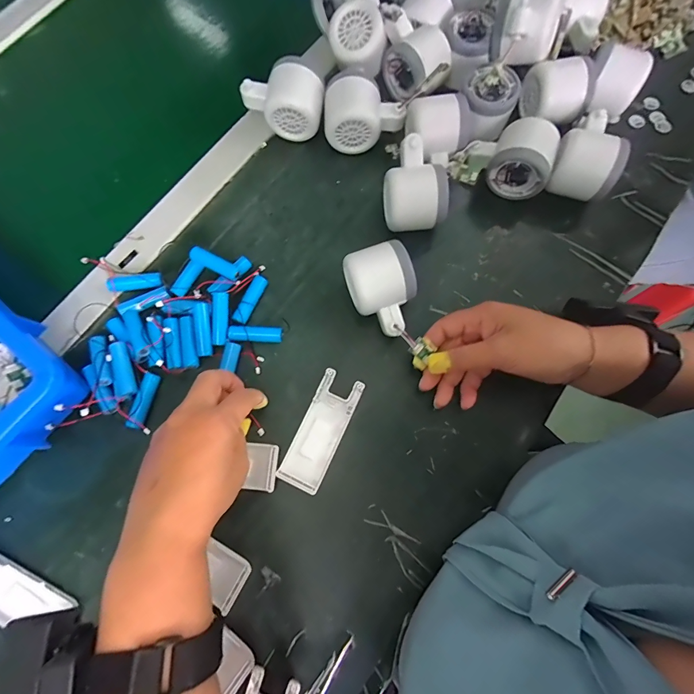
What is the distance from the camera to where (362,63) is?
382 mm

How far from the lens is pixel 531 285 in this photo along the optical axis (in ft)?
1.21

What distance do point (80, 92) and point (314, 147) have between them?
0.36m

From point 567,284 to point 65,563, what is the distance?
0.53 metres

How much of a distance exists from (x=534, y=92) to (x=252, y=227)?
32.8 cm

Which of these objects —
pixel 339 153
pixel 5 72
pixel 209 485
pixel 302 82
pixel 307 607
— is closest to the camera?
pixel 209 485

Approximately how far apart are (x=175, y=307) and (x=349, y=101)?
265 millimetres

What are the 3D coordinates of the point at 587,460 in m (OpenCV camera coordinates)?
(0.180, 0.085, 0.271)

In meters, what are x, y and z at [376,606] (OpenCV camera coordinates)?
(0.025, 0.216, 0.301)

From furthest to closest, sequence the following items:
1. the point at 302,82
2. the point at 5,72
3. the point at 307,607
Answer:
the point at 5,72 > the point at 302,82 > the point at 307,607

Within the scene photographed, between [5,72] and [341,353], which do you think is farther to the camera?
[5,72]

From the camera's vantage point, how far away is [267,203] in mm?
393

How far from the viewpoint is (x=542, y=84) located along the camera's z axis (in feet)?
1.20

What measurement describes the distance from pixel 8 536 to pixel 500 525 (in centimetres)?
41.5

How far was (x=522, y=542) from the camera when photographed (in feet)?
0.82

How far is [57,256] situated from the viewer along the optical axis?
1.693 feet

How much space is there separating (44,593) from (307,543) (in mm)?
221

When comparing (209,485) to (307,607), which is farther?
(307,607)

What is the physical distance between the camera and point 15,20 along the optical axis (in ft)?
1.49

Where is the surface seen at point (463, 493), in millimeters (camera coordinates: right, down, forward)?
(104, 131, 321)

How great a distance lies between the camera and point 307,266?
0.38m

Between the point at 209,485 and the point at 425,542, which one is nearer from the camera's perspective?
the point at 209,485

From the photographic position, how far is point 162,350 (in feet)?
1.12
